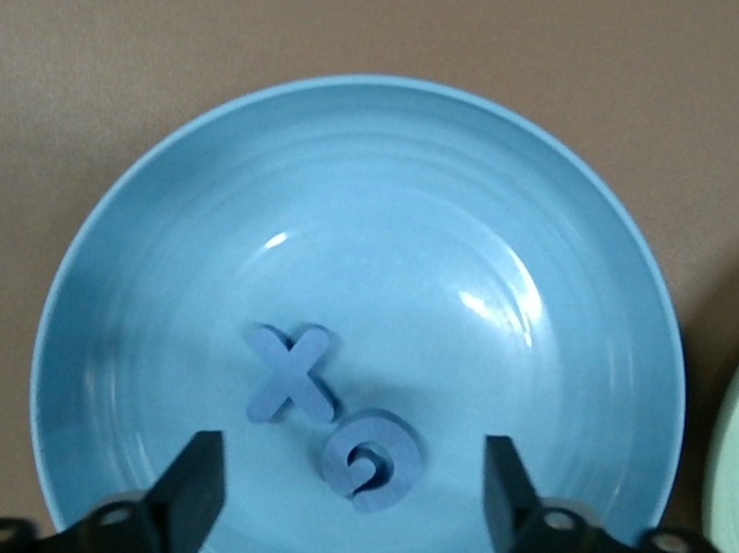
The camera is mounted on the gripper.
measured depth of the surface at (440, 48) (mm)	185
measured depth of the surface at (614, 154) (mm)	188
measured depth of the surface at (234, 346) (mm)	187
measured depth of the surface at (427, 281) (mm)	184
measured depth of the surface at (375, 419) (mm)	183
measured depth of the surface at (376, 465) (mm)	186
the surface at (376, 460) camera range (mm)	187
